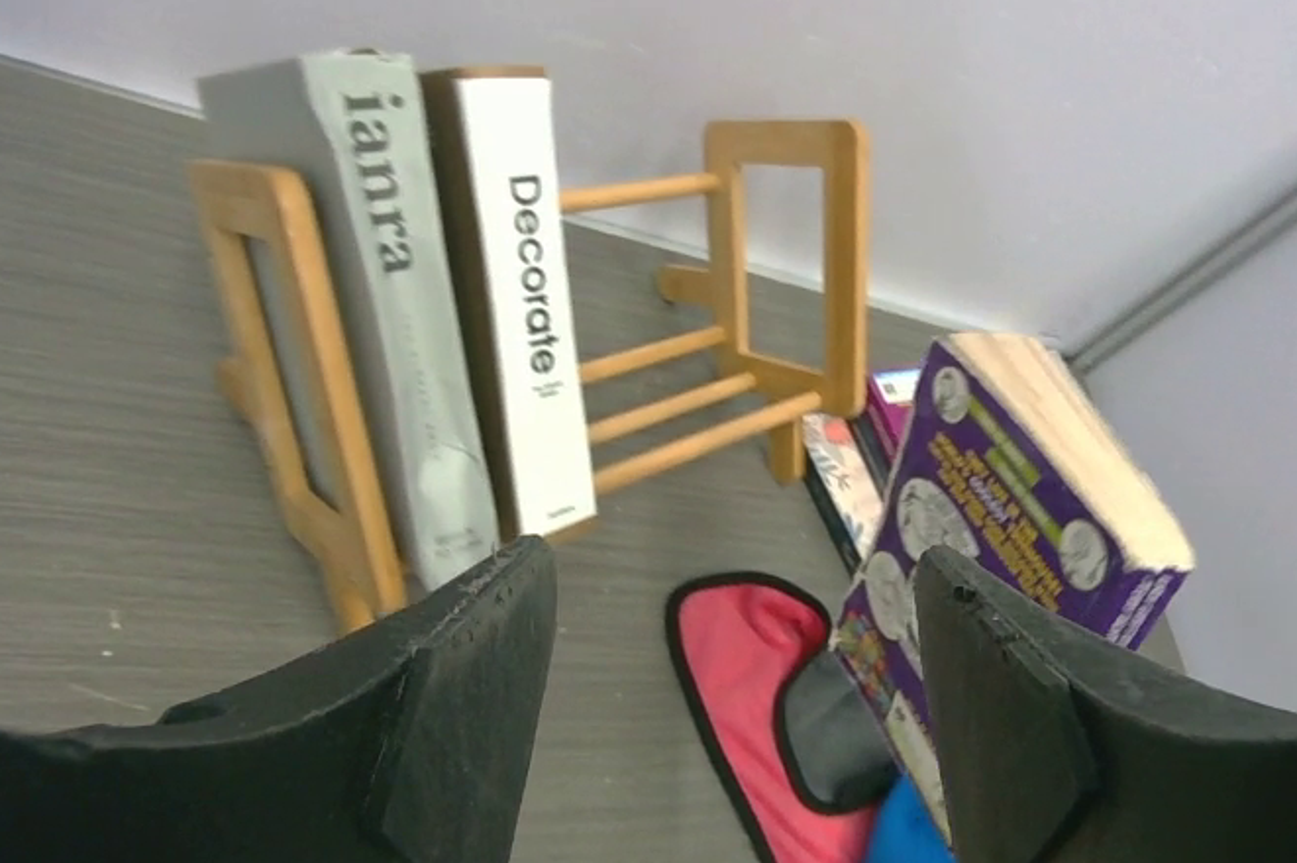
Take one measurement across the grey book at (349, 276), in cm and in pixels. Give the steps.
Actual span ≈ 21.2 cm
Edges: (302, 58), (415, 575)
Span in the image = √((415 - 302)² + (575 - 58)²) = 529 px
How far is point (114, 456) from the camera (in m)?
0.47
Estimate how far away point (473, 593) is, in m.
0.11
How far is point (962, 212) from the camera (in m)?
0.80
